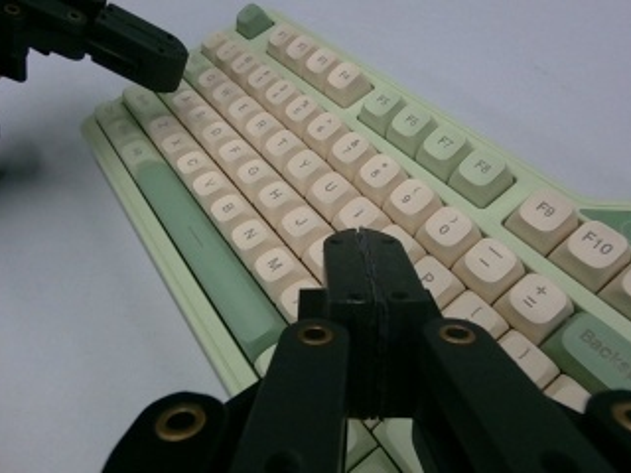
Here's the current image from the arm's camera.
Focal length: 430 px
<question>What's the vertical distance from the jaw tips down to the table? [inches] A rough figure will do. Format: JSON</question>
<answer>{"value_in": 3}</answer>
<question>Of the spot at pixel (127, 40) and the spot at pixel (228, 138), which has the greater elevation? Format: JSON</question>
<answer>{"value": "spot at pixel (127, 40)"}</answer>
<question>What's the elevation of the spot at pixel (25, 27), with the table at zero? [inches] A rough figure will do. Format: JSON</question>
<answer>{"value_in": 4}</answer>
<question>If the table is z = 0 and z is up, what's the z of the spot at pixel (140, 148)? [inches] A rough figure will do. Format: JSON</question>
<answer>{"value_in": 1}</answer>
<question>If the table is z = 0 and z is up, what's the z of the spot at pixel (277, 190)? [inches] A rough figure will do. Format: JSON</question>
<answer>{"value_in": 1}</answer>
